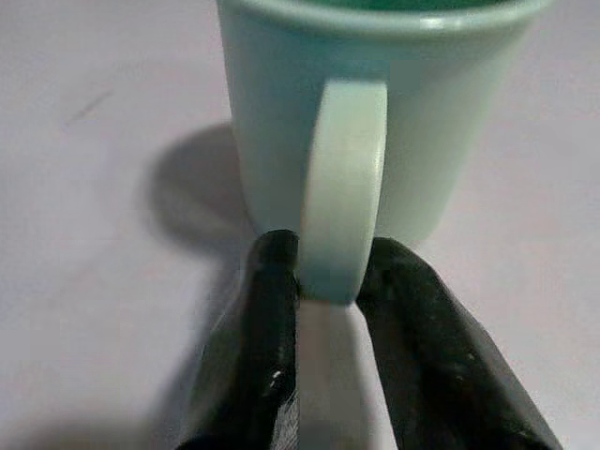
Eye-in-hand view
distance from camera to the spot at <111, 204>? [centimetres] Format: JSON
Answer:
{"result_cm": 14.8}
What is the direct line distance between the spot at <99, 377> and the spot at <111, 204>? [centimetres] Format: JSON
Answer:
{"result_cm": 6.6}
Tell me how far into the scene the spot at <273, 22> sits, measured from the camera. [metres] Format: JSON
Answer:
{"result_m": 0.074}
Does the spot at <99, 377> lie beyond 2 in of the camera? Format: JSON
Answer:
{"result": true}
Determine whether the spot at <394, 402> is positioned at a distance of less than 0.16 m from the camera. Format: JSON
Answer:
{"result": true}
